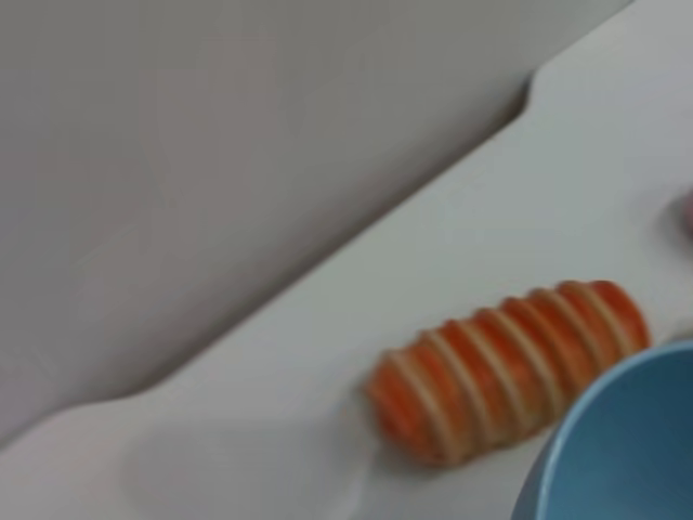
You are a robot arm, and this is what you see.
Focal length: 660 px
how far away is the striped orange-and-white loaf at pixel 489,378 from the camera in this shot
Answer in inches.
11.8 inches
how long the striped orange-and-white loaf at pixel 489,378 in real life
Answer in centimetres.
13.7 centimetres
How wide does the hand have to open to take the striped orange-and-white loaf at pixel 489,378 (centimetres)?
6.0 centimetres
